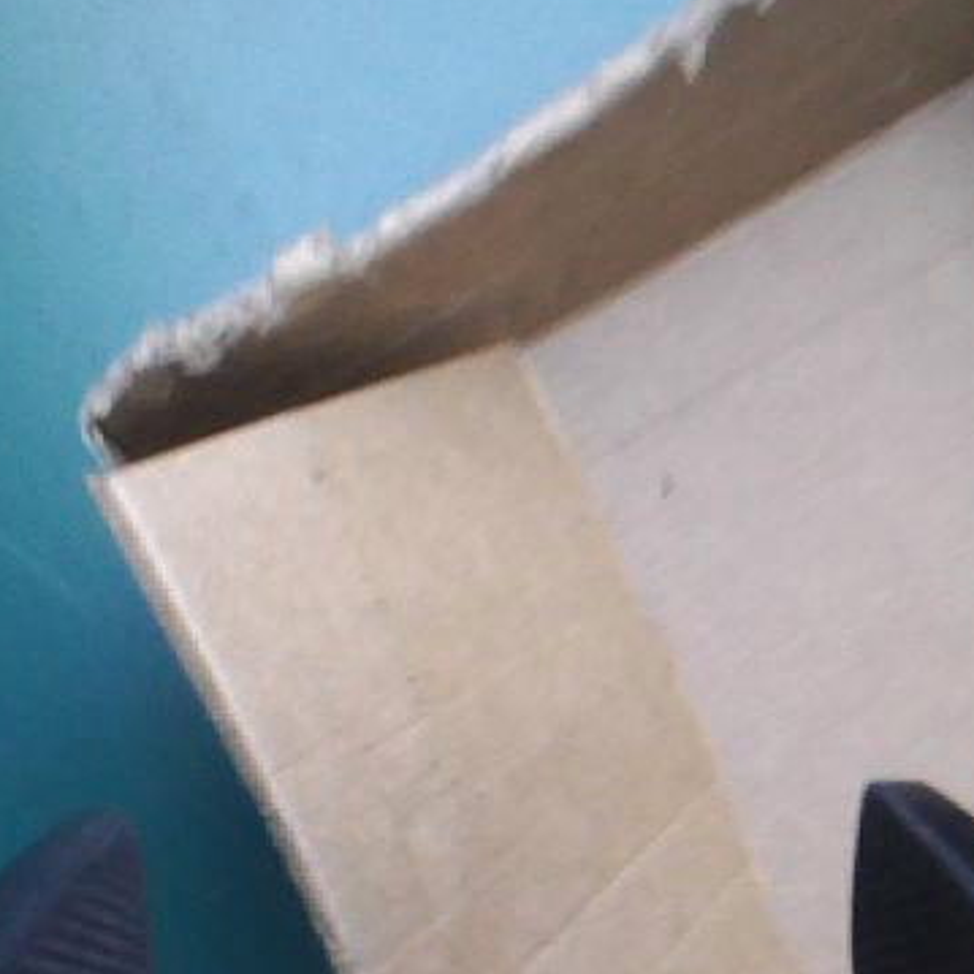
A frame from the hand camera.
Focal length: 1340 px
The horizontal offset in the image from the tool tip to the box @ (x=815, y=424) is 72 mm right.
